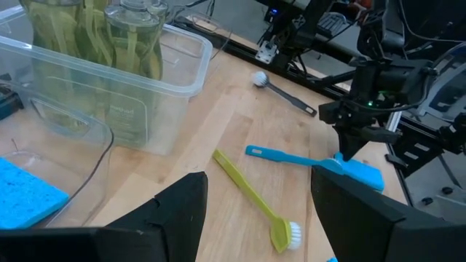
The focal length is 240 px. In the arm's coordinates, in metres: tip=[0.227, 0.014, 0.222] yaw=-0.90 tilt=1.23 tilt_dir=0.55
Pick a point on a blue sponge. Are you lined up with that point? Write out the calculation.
Blue sponge: pixel (31, 199)
Going straight down, the gripper lands: below the picture
Error right in the picture ~ -0.179 m
Error up in the picture ~ 0.077 m
Picture right, in the arm's axes = (cos(yaw), sin(yaw)) = (cos(-0.90), sin(-0.90)) = (0.622, -0.783)
Picture up, in the arm's axes = (-sin(yaw), cos(yaw)) = (0.783, 0.622)
Move = error right * picture right + error up * picture up = -0.179 * (0.622, -0.783) + 0.077 * (0.783, 0.622) = (-0.051, 0.188) m
New position = tip + move = (0.227, 0.014) + (-0.051, 0.188) = (0.176, 0.202) m
Length of the move = sqrt((-0.051)**2 + 0.188**2) = 0.195 m
Lined up (within 0.02 m)? 0.195 >= 0.02, so no
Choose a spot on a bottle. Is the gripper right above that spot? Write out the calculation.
Bottle: pixel (133, 25)
Going straight down, the gripper lands: below the picture
Error right in the picture ~ -0.122 m
Error up in the picture ~ 0.209 m
Picture right, in the arm's axes = (cos(yaw), sin(yaw)) = (cos(-0.90), sin(-0.90)) = (0.622, -0.783)
Picture up, in the arm's axes = (-sin(yaw), cos(yaw)) = (0.783, 0.622)
Move = error right * picture right + error up * picture up = -0.122 * (0.622, -0.783) + 0.209 * (0.783, 0.622) = (0.088, 0.226) m
New position = tip + move = (0.227, 0.014) + (0.088, 0.226) = (0.315, 0.240) m
Length of the move = sqrt(0.088**2 + 0.226**2) = 0.243 m
Lined up (within 0.02 m)? 0.243 >= 0.02, so no
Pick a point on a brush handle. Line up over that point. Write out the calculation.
Brush handle: pixel (235, 175)
Going straight down, the gripper lands: below the picture
Error right in the picture ~ 0.062 m
Error up in the picture ~ 0.183 m
Picture right, in the arm's axes = (cos(yaw), sin(yaw)) = (cos(-0.90), sin(-0.90)) = (0.622, -0.783)
Picture up, in the arm's axes = (-sin(yaw), cos(yaw)) = (0.783, 0.622)
Move = error right * picture right + error up * picture up = 0.062 * (0.622, -0.783) + 0.183 * (0.783, 0.622) = (0.182, 0.065) m
New position = tip + move = (0.227, 0.014) + (0.182, 0.065) = (0.409, 0.079) m
Length of the move = sqrt(0.182**2 + 0.065**2) = 0.193 m
Already lined up (within 0.02 m)? 0.193 >= 0.02, so no
